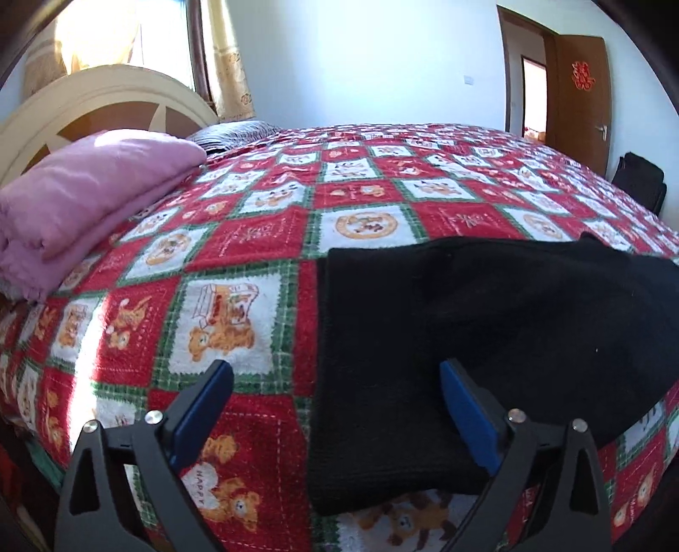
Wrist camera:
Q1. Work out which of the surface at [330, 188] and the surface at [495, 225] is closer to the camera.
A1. The surface at [495, 225].

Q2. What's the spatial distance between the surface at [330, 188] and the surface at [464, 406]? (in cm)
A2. Approximately 27.8 cm.

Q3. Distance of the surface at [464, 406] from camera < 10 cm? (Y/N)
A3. Y.

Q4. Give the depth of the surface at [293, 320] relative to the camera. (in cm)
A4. Approximately 14.3 cm.

